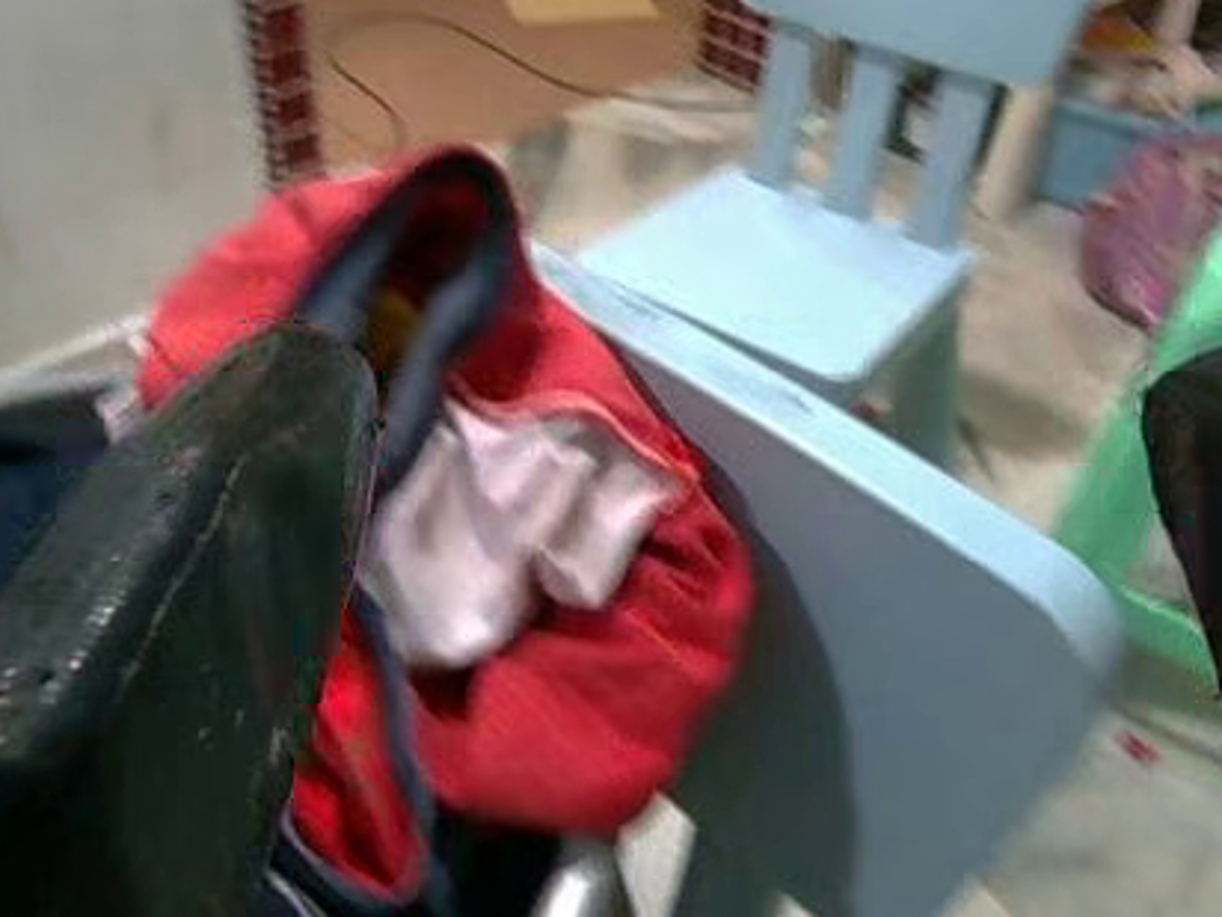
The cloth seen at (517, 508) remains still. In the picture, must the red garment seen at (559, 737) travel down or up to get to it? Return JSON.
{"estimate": "up"}
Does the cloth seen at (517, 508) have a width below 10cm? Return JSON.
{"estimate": true}
